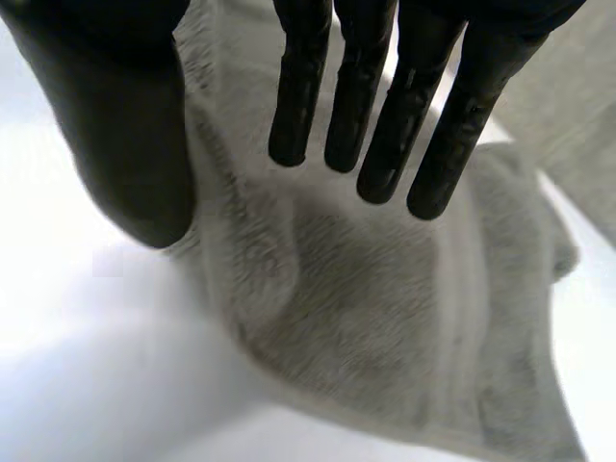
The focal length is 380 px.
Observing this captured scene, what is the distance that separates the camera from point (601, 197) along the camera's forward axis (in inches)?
20.91

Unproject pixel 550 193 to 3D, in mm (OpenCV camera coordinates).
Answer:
(351, -49, 538)

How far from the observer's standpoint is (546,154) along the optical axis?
0.582m

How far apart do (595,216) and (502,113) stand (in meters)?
0.214

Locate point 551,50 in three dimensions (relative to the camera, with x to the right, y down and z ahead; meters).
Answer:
(0.374, -0.268, 0.568)

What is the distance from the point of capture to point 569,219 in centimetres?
50.5

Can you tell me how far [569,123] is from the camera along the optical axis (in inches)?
21.90

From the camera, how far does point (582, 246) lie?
1.509 feet

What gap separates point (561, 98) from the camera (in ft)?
1.843

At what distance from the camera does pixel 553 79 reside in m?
0.568

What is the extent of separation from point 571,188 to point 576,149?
0.056 m

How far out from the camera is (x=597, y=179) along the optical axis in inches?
21.03

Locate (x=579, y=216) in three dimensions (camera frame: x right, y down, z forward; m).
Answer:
(0.393, -0.017, 0.536)

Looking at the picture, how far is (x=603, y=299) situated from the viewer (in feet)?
1.279
